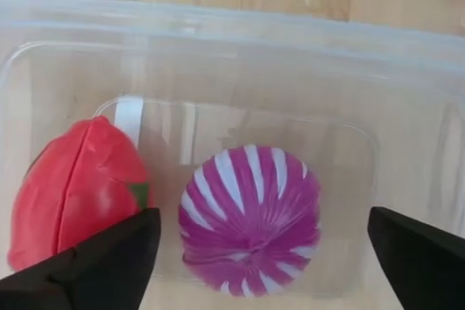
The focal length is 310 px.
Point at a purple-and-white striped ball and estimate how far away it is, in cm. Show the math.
Position in the image: (249, 220)
Edge pixels: (247, 146), (250, 295)
Apparent size = √((250 − 247)² + (295 − 146)²) = 149 px
Real size ≈ 5.4 cm
Distance = focal length × real size ÷ apparent size = 310 × 5.4 ÷ 149 = 11.2 cm
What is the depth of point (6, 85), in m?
0.141
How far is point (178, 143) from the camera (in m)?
0.139
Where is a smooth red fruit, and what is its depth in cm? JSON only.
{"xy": [77, 202], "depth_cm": 9.8}
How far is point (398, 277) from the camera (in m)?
0.090
